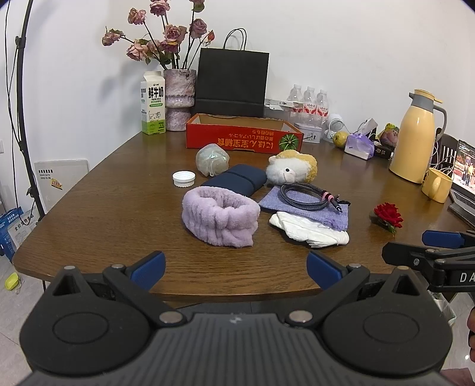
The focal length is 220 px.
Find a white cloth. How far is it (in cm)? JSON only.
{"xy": [299, 228], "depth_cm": 28.7}
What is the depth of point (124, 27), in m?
0.656
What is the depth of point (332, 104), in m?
0.897
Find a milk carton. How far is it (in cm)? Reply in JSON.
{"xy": [152, 87], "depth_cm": 67.3}
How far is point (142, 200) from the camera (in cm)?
34.5
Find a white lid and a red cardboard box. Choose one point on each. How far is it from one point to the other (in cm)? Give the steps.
White lid: pixel (183, 178), depth ≈ 38.9 cm
Red cardboard box: pixel (267, 136), depth ≈ 59.8 cm
Difference across the image ≈ 22.8 cm
Depth difference = 59.8 - 38.9 = 20.9 cm
Distance = √(difference across the image² + depth difference²) = √(22.8² + 20.9²) = 30.9 cm
